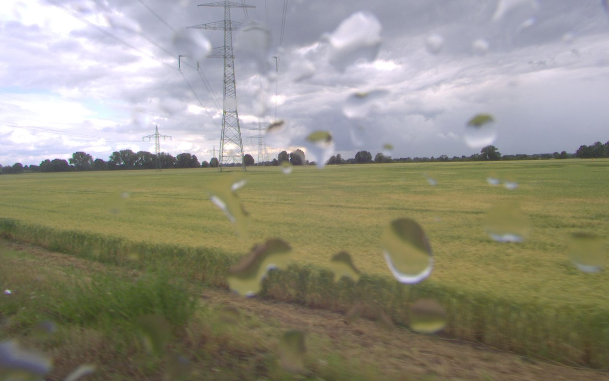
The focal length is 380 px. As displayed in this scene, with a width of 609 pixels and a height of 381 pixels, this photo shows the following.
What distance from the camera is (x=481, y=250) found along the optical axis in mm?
9095

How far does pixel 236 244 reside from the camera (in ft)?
33.6

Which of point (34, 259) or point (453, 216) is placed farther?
point (453, 216)

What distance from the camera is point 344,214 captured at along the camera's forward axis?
683 inches

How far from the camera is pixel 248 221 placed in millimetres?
15031

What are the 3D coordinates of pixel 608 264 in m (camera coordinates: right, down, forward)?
(6.22, 1.45, 7.58)

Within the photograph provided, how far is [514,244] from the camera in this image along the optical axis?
973cm

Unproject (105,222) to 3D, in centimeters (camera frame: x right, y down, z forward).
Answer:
(-761, 116, 1522)

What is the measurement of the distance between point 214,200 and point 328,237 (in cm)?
1670

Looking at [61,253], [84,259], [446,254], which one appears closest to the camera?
[446,254]

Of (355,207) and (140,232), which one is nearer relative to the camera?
(140,232)

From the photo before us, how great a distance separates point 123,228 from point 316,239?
6.95m

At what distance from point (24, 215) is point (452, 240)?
1765 centimetres

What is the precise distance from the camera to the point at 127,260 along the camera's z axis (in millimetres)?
10310

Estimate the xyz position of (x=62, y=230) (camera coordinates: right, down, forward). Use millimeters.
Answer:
(-7605, 1205, 12551)

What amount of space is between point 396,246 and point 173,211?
1315 centimetres

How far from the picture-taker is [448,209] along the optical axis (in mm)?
18209

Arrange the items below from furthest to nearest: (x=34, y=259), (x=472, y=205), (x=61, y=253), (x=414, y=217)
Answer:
1. (x=472, y=205)
2. (x=414, y=217)
3. (x=61, y=253)
4. (x=34, y=259)

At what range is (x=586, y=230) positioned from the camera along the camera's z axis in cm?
1234

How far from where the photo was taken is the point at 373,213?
1734 centimetres

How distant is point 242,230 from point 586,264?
9.38 m

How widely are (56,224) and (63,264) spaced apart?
546cm

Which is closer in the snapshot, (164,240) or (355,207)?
(164,240)
